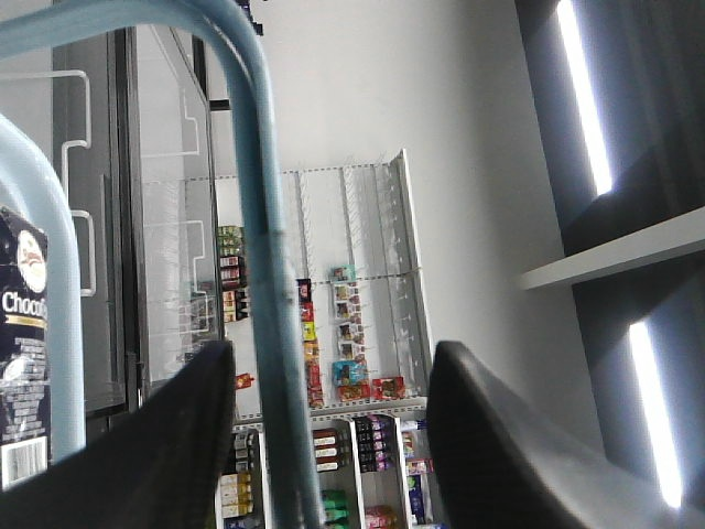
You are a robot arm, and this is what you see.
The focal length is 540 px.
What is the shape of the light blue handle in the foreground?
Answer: A long, curved band
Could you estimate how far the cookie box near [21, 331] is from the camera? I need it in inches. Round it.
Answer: ~7 inches
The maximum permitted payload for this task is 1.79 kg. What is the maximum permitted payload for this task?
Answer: The maximum permitted payload for this task is 1.79 kg.
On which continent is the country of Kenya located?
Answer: Kenya is located on the continent of Africa.
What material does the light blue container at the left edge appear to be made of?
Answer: The light blue container appears to be made of plastic.
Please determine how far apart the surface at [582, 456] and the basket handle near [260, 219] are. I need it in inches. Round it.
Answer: ~3 inches
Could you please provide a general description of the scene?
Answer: The photograph appears to show the interior of a shop, viewed sideways, with packaged goods arranged on shelving in the background. Part of a carrying container and a printed package are visible at the left, while two dark, blurred gripper fingers extend in from the bottom edge. Bright elongated lights appear at the right.
